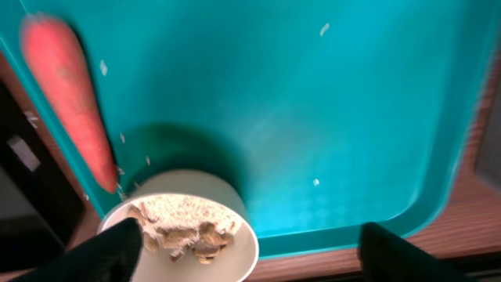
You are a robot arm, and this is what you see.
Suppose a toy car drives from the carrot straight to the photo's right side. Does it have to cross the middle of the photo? yes
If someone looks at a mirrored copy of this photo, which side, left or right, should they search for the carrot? right
